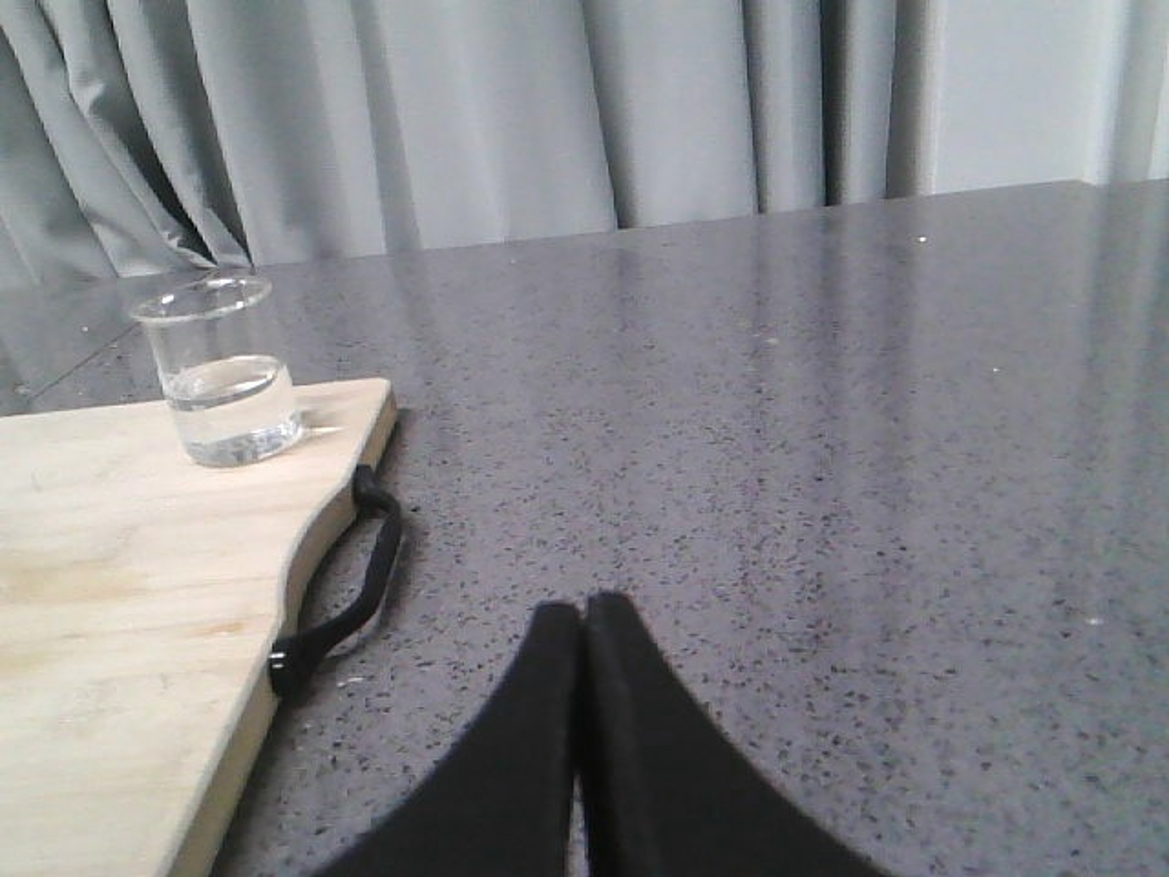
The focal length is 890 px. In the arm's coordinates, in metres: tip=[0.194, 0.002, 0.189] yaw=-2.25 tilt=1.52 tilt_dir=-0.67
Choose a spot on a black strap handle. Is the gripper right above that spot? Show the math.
Black strap handle: at (380, 569)
Where the gripper would land: below the image
Offset right in the image ≈ -0.071 m
Offset up in the image ≈ 0.141 m
Image right, in the arm's axes = (cos(yaw), sin(yaw)) = (cos(-2.25), sin(-2.25)) = (-0.628, -0.778)
Image up, in the arm's axes = (-sin(yaw), cos(yaw)) = (0.778, -0.628)
Move = offset right × image right + offset up × image up = -0.071 × (-0.628, -0.778) + 0.141 × (0.778, -0.628) = (0.154, -0.033) m
Goal = tip + move = (0.194, 0.002) + (0.154, -0.033) = (0.348, -0.031) m
Length of the move = √(0.154² + (-0.033)²) = 0.157 m
Lined up (within 0.02 m)? 0.157 ≥ 0.02, so no
